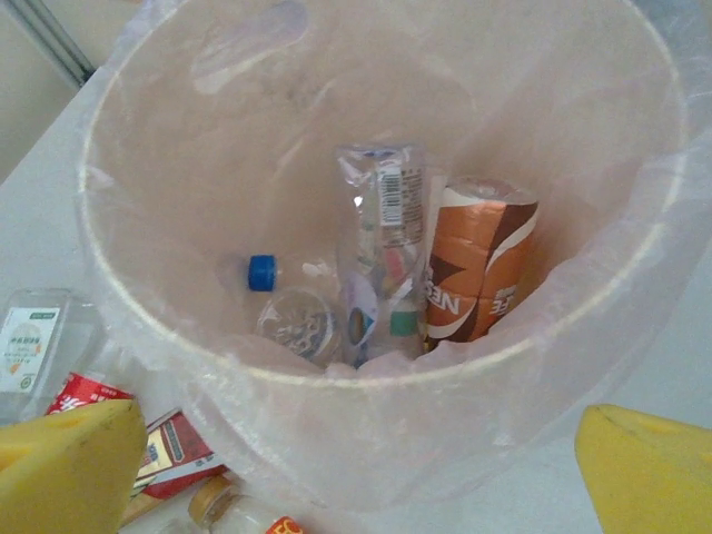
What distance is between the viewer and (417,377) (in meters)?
0.14

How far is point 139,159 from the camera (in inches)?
9.08

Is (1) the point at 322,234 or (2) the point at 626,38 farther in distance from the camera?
(1) the point at 322,234

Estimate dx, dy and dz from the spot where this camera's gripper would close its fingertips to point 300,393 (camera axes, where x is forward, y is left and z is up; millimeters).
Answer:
(48, 19, -8)

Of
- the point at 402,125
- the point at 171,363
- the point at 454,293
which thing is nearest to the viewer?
the point at 171,363

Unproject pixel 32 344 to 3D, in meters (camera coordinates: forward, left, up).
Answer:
(0.440, 0.327, -0.079)

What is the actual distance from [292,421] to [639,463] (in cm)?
10.5

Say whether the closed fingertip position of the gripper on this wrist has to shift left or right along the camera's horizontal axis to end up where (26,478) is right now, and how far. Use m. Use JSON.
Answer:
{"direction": "left", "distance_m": 0.049}

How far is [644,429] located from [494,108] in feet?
0.87

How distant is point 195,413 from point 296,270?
0.20 meters

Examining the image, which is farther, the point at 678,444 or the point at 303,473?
the point at 303,473

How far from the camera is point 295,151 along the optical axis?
1.167ft

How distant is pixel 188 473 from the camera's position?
1.169 feet

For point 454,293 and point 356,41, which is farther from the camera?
point 356,41

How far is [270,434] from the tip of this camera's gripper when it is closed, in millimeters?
76

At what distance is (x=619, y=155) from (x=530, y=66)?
0.294ft

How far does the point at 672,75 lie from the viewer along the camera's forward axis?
173mm

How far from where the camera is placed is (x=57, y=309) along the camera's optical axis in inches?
17.82

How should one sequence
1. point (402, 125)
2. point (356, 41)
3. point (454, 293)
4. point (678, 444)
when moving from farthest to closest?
point (402, 125)
point (356, 41)
point (454, 293)
point (678, 444)

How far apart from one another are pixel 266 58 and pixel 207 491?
0.35 metres

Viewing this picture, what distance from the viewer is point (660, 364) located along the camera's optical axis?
15.85 inches

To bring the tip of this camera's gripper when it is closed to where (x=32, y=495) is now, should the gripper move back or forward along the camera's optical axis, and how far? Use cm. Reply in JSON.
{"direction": "back", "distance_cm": 3.0}

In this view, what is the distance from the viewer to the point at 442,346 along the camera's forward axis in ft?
0.48

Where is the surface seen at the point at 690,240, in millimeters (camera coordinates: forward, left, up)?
(155, -121, 9)

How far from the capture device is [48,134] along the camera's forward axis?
654 mm

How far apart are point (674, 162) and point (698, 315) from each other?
1.159 feet

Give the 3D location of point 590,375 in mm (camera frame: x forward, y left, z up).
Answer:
(161, -88, -40)
